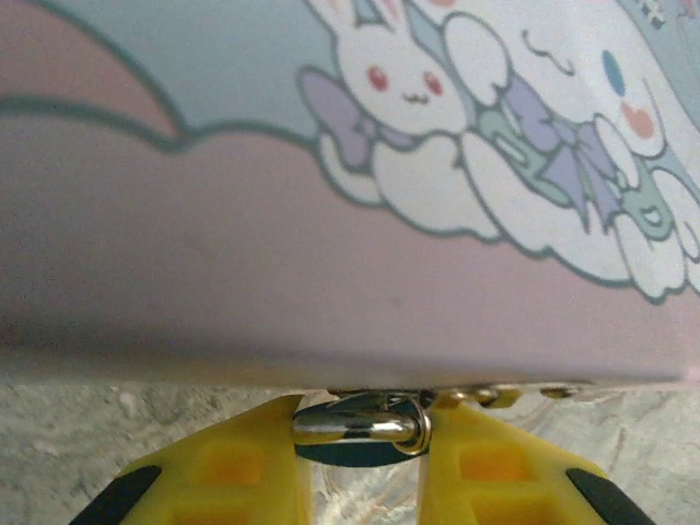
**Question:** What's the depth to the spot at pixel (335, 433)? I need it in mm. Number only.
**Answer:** 67

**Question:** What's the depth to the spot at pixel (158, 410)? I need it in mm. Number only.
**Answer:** 102

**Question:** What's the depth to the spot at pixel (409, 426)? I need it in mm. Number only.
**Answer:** 68

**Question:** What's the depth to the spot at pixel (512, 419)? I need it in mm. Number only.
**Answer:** 165

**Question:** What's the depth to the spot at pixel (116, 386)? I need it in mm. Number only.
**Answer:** 98

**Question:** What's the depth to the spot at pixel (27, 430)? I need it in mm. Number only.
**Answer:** 89

